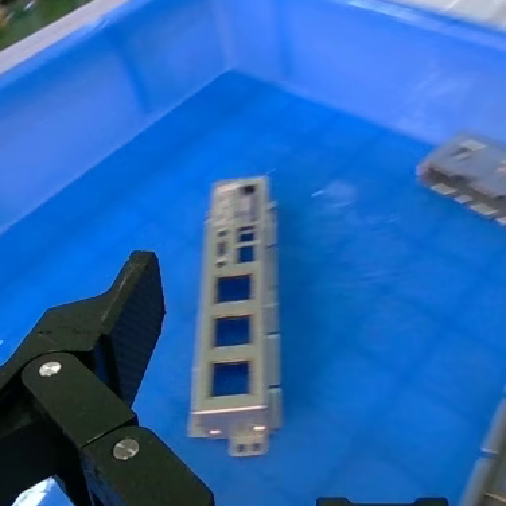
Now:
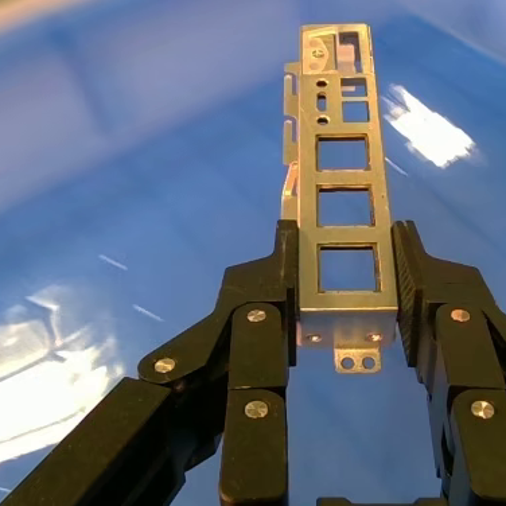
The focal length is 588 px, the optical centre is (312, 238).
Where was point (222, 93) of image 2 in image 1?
[75, 170]
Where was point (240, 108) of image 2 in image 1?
[94, 180]
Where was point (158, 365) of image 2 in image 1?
on the gripper
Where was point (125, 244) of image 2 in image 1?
[3, 321]
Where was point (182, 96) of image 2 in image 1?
[37, 180]
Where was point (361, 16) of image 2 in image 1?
[190, 81]
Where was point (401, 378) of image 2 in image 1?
hidden
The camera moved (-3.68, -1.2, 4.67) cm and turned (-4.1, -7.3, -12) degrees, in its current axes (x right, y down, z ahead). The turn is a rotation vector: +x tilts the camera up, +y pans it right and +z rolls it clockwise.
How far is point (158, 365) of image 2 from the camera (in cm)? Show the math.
In image 1: it moves with the camera, so can't triangulate
Depth by eye ≈ 10.7 cm
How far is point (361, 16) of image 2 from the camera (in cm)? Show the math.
In image 1: (190, 81)
Lens distortion: small
Corrected for the turn = (190, 81) rotated by (4.1, 7.3, 12) degrees = (304, 23)
Parallax in x = 304 - 361 = -57 px
Pixels from centre = 304 - 312 = -8 px
Depth = (focal length × move right - pixels from centre × move ahead) / parallax = (588 × (-3.68) - (-8) × 4.67) / (-57) = (-2163.84 - (-37.36)) / (-57) = -2126.48 / (-57) = 37.3 cm
